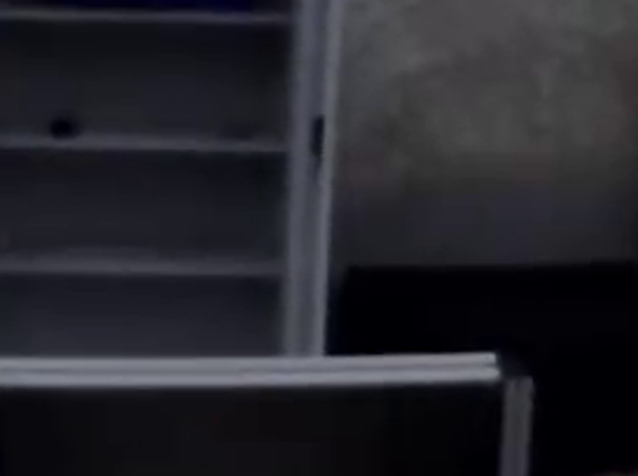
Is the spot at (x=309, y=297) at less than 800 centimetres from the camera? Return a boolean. true
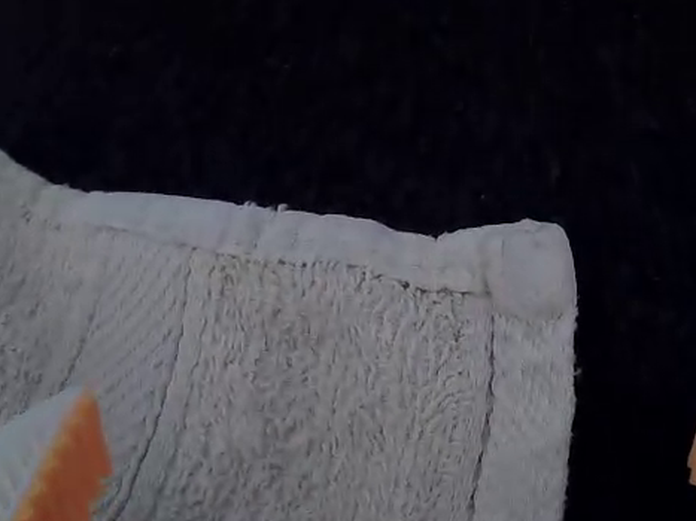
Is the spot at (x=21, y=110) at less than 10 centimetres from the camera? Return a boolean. false
